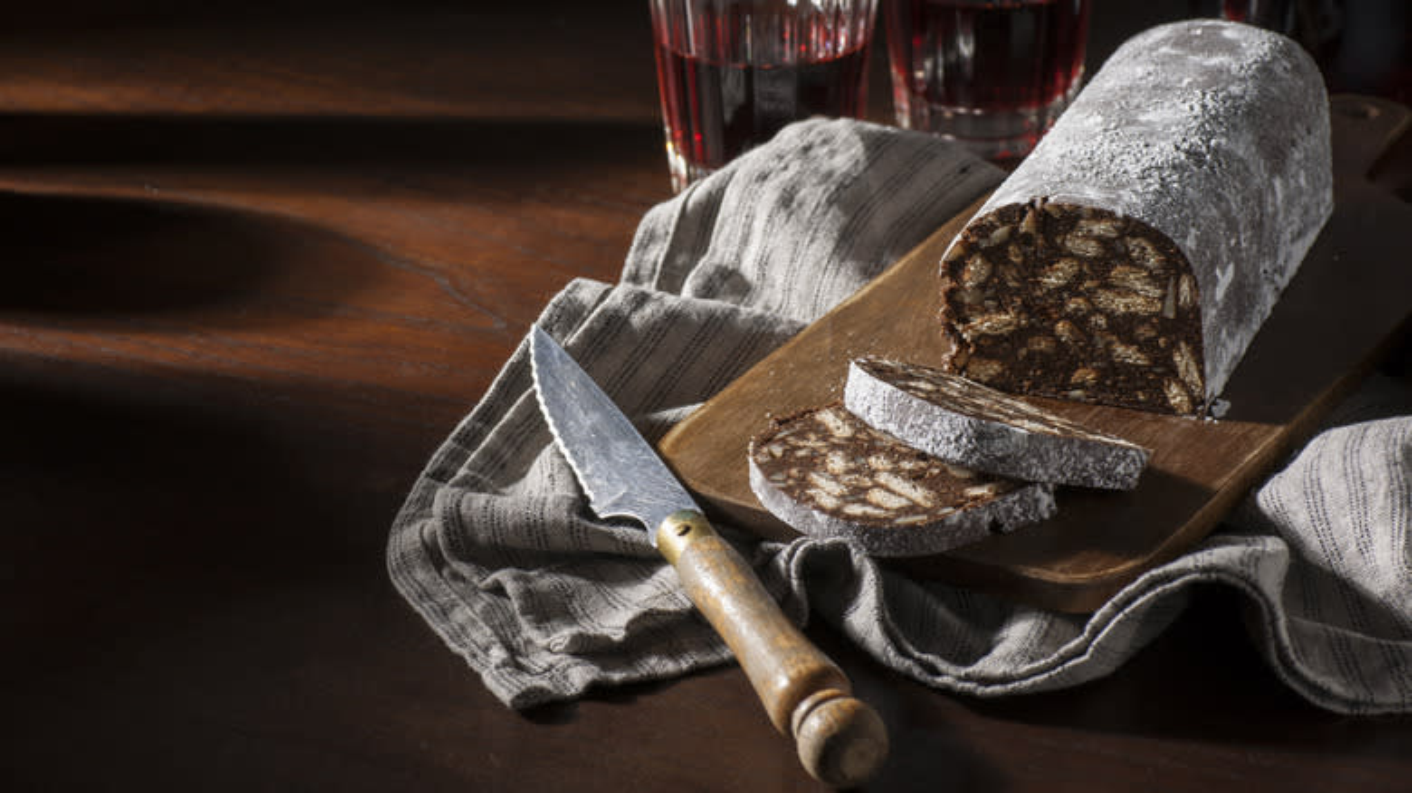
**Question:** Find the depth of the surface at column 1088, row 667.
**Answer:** About 72.2 centimeters.

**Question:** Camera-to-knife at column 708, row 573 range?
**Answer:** About 72.1 centimeters.

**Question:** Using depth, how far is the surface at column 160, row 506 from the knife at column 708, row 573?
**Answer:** About 22.0 centimeters.

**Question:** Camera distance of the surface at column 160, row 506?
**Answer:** About 81.9 centimeters.

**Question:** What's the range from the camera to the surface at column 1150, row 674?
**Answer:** About 73.0 centimeters.

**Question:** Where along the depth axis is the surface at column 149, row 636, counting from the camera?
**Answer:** About 75.7 centimeters.

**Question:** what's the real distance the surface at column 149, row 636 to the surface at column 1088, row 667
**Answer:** About 30.7 centimeters.

